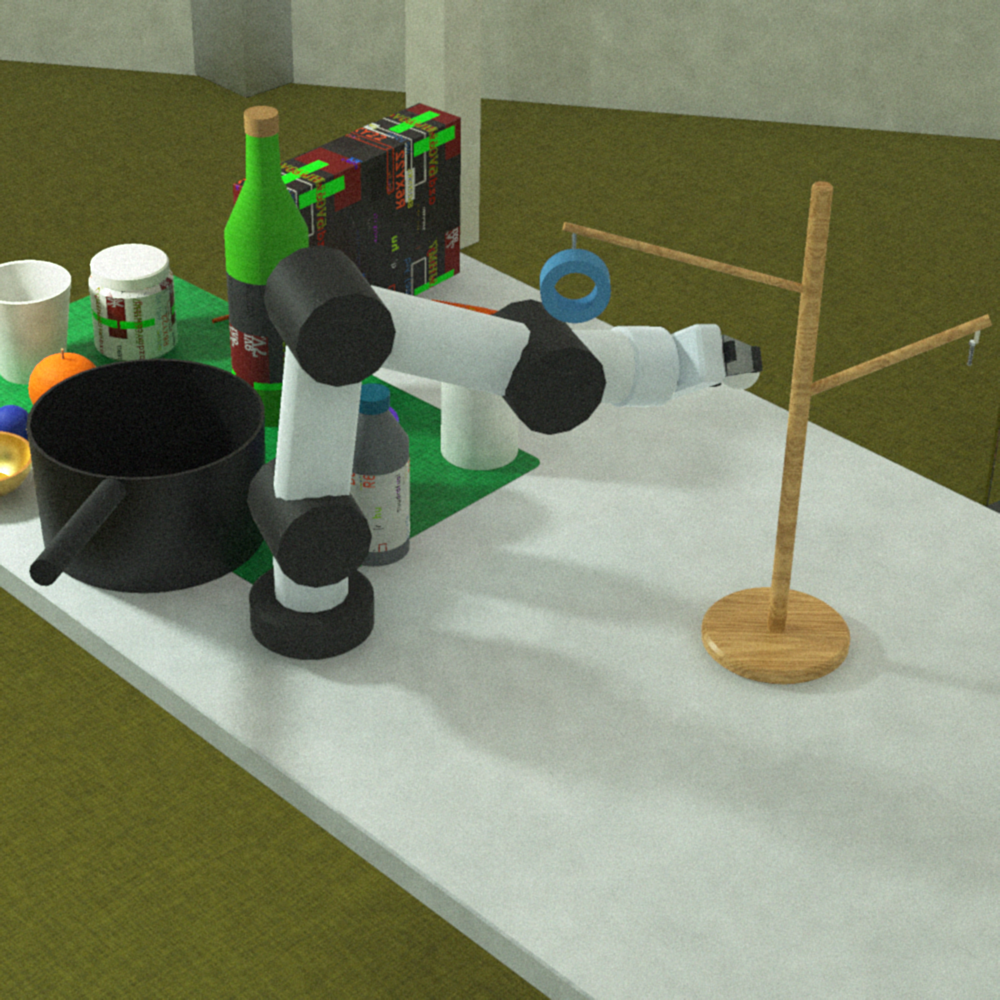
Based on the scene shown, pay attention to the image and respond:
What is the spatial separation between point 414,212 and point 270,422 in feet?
1.02

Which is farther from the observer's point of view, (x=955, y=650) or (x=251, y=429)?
(x=251, y=429)

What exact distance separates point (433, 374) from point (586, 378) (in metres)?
0.12

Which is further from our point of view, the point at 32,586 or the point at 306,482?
the point at 32,586

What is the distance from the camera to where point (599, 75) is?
16.324ft

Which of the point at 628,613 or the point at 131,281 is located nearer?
the point at 628,613

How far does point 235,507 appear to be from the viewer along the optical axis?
1855 mm

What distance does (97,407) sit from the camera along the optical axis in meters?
1.96

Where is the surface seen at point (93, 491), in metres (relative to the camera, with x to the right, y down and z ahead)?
(-0.331, -0.007, 1.804)

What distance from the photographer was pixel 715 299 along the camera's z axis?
424.3cm

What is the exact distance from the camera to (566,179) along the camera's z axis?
184.61 inches

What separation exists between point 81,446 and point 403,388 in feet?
1.12

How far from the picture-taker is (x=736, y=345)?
179.6cm

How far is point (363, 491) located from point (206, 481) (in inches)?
5.21

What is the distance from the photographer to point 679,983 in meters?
1.49

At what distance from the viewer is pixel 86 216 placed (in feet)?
14.76

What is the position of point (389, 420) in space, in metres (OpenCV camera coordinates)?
(-0.092, -0.066, 1.843)
